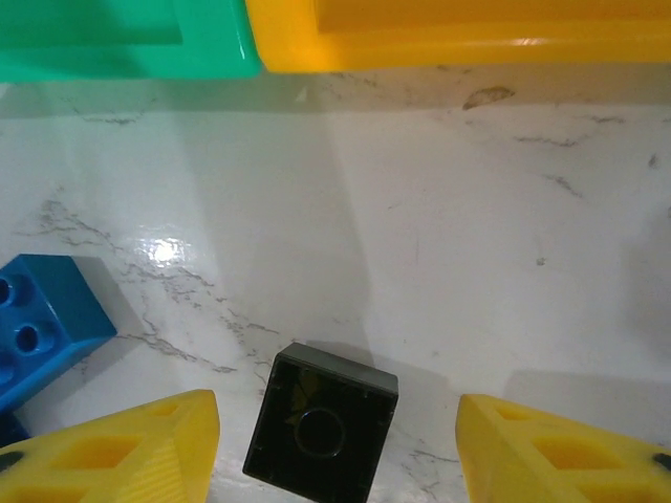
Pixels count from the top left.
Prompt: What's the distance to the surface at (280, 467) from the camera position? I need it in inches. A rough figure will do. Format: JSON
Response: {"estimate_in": 4}

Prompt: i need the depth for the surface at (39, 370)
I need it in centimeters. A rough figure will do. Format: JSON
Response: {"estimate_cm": 12}

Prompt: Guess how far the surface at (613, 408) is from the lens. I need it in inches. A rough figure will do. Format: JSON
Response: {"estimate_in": 4}

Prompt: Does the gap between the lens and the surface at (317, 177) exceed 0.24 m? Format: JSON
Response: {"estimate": false}

